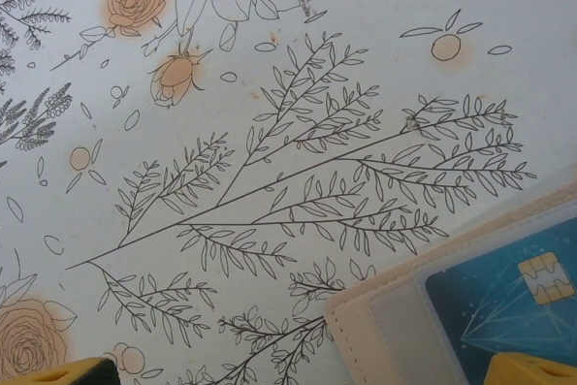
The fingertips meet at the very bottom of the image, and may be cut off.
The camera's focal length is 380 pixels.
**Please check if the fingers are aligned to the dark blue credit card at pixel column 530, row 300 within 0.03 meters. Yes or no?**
no

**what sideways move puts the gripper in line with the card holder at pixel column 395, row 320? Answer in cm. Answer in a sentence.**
The sideways correction needed to align the end effector with the card holder at pixel column 395, row 320 is 2.7 centimeters right.

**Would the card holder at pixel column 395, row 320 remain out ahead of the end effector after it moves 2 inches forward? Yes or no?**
no

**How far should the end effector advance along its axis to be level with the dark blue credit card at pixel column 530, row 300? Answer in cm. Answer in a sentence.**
The forward offset of the dark blue credit card at pixel column 530, row 300 from the gripper's fingertips along the tool axis is 1.3 centimeters.

